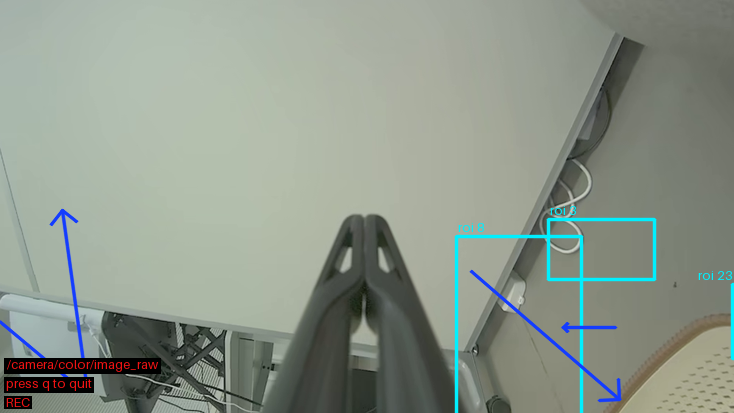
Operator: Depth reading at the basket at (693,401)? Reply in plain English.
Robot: As far as I can tell, the basket at (693,401) is 394 mm from the camera.
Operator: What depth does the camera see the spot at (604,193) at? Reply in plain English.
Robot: Along the camera's viewing axis, the spot at (604,193) is 705 mm out.
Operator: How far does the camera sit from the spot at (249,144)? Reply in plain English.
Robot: The spot at (249,144) lies at roughly 722 mm from the camera.
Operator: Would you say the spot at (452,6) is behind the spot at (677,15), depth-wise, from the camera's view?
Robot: Yes.
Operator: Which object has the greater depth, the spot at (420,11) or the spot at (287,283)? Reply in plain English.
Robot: As for the spot at (420,11) and the spot at (287,283), the farther away is the spot at (287,283).
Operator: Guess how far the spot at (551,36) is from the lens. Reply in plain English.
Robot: Along the camera's viewing axis, the spot at (551,36) is 632 mm out.
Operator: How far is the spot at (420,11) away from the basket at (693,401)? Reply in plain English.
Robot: A straight line from the spot at (420,11) to the basket at (693,401) would be 666 mm long.
